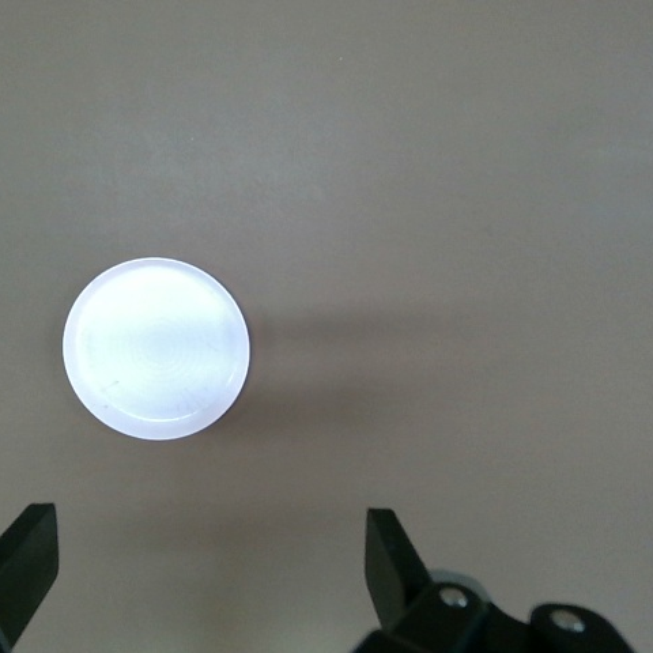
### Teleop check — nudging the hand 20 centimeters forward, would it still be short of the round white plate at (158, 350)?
Yes.

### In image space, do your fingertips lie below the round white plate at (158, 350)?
Yes.

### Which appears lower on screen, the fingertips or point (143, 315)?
The fingertips.

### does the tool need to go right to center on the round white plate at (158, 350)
No.

